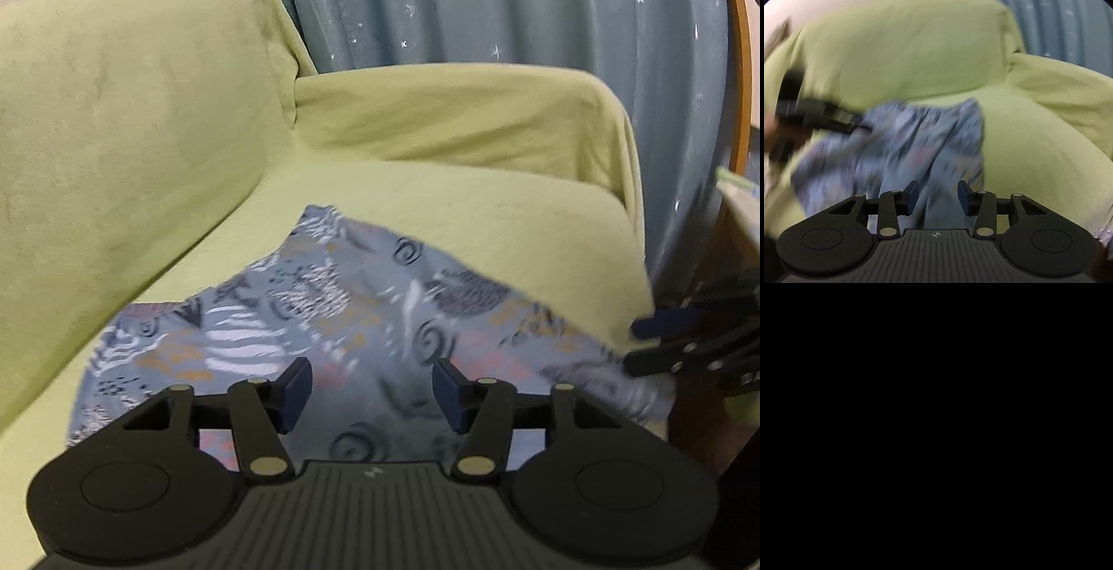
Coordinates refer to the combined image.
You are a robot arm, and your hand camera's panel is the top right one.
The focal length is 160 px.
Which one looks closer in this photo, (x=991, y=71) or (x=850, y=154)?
(x=850, y=154)

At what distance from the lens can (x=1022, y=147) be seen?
0.311 metres

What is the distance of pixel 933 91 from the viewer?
1.799 feet

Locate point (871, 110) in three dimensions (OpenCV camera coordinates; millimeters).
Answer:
(-223, -128, 518)

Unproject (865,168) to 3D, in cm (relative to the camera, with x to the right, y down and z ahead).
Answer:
(-14.0, 4.2, 29.5)

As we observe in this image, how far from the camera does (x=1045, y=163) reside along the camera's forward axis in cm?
26.5

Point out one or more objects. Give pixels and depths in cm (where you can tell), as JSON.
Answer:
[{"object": "armrest", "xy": [1058, 91], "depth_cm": 35.7}, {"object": "lime-green fabric-covered sofa", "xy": [894, 54], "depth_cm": 45.3}, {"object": "gathered waistband", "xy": [916, 148]}]

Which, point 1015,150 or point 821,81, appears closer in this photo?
point 1015,150

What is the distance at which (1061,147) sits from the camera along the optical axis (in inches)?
11.58

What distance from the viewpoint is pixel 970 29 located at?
462 mm

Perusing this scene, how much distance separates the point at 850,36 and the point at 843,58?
79 millimetres

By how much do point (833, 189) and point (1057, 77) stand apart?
0.623 m

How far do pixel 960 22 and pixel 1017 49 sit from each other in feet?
0.812

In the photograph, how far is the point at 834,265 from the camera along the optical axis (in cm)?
3.4

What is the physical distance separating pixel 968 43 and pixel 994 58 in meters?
0.120

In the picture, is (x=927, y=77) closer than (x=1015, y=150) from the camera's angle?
No

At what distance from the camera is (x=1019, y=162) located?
274 mm

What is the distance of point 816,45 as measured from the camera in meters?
0.364
